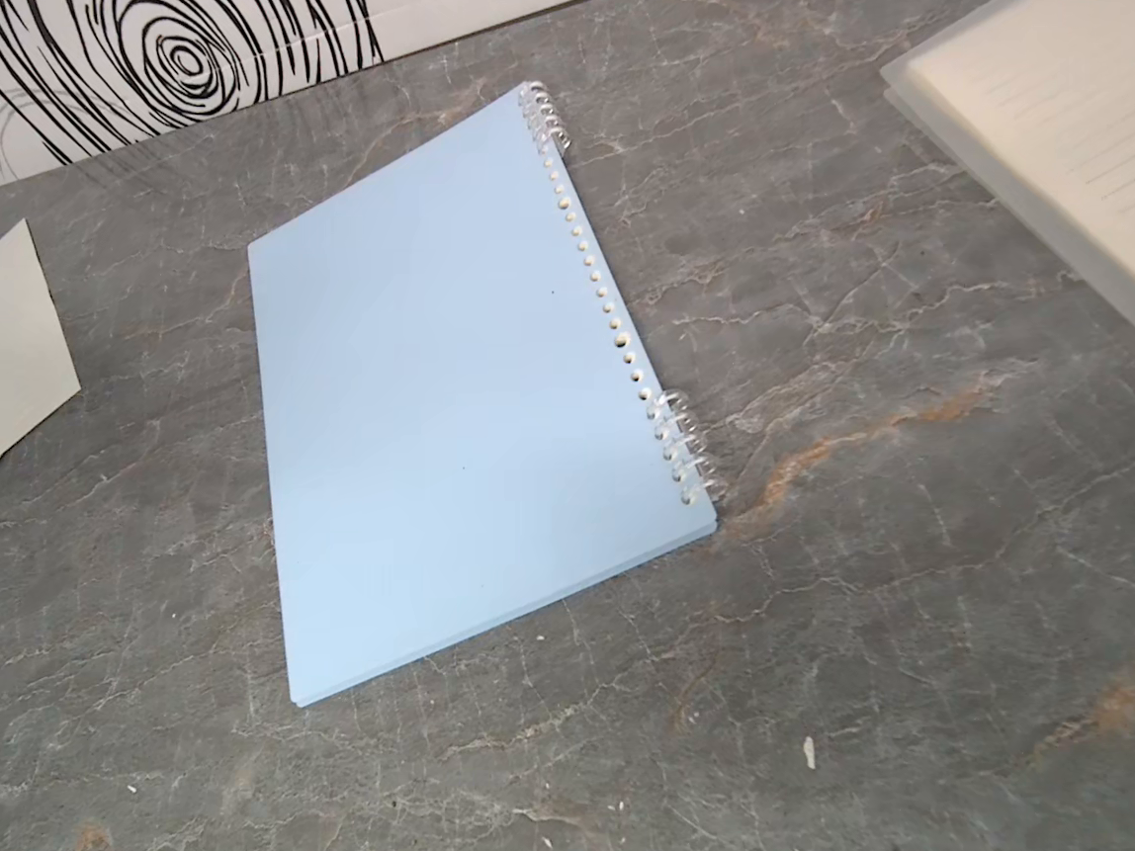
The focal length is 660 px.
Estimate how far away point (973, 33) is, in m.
0.281
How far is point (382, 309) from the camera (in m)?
0.337
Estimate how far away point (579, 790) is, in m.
0.228
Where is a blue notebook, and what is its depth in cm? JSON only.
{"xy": [482, 461], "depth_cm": 28.9}
